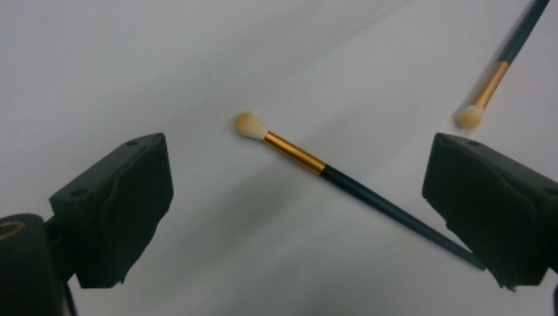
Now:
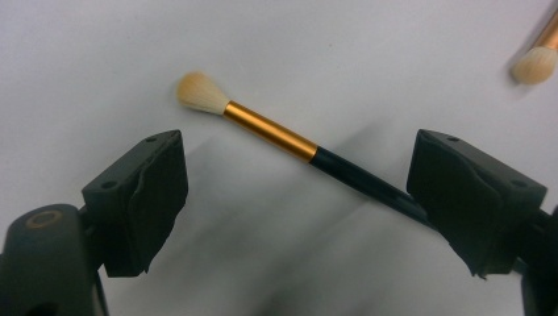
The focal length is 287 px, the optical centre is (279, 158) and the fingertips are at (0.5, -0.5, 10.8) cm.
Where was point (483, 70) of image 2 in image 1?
[438, 118]
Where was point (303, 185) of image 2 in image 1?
[310, 193]
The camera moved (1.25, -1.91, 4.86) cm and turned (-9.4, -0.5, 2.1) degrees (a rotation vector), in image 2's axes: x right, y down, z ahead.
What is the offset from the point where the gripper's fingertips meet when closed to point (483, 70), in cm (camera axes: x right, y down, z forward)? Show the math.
In image 1: (438, 118)
Lens distortion: small
Corrected for the turn = (438, 118) rotated by (9.4, 0.5, -2.1) degrees = (445, 62)
Disparity in x = 445 - 483 = -38 px
Pixels from centre = 445 - 279 = 166 px
Depth = (focal length * move right - pixels from centre * move ahead) / disparity = (287 * 1.25 - 166 * 4.86) / (-38) = (358.75 - 806.76) / (-38) = -448.01 / (-38) = 11.8 cm
Right of the camera = (x - centre x) * depth / focal length = (483 - 279) * 11.8 / 287 = 8.4 cm
Down from the camera = (y - centre y) * depth / focal length = (70 - 158) * 11.8 / 287 = -3.6 cm
From the fingertips = (right, down, depth) - fingertips = (8.4, -3.6, 11.8) - (0.5, -0.5, 10.8) = (7.9, -3.1, 1.0) cm
If I closed now, would that point be between the fingertips? no
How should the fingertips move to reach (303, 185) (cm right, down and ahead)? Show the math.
In image 1: (310, 193)
Lens distortion: small
Corrected for the turn = (310, 193) rotated by (9.4, 0.5, -2.1) degrees = (313, 145)
Disparity in y = 145 - 185 = -40 px
Pixels from centre = 145 - 158 = -13 px
Depth = (focal length * move down - pixels from centre * move ahead) / disparity = (287 * (-1.91) - (-13) * 4.86) / (-40) = (-548.17 - (-63.18)) / (-40) = -484.99 / (-40) = 12.1 cm
Right of the camera = (x - centre x) * depth / focal length = (303 - 279) * 12.1 / 287 = 1.0 cm
Down from the camera = (y - centre y) * depth / focal length = (185 - 158) * 12.1 / 287 = 1.1 cm
From the fingertips = (right, down, depth) - fingertips = (1.0, 1.1, 12.1) - (0.5, -0.5, 10.8) = (0.5, 1.6, 1.3) cm
If I closed now, would that point be between the fingertips? no
